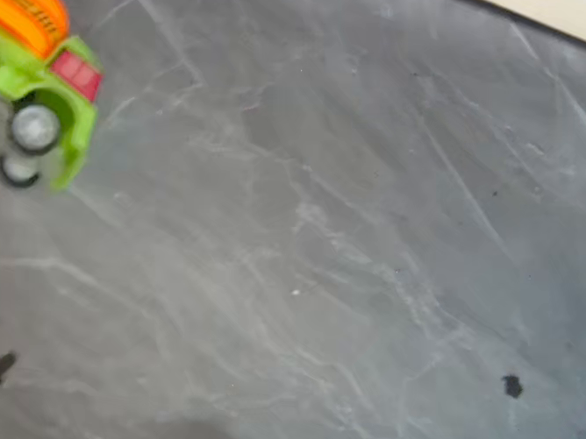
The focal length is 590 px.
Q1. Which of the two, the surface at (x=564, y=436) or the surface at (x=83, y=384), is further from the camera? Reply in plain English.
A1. Probably the surface at (x=564, y=436).

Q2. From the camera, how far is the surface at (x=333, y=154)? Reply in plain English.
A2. That's 19.7 centimeters.

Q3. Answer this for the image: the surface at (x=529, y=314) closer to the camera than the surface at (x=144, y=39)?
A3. No.

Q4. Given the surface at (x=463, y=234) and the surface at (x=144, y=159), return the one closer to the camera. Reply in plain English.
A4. The surface at (x=144, y=159) is the nearer one.

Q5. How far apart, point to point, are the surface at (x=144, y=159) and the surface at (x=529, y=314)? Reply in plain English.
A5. It's about 14.9 centimeters.

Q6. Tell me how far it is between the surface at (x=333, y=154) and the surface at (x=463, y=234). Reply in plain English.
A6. About 5.7 centimeters, straight-line.

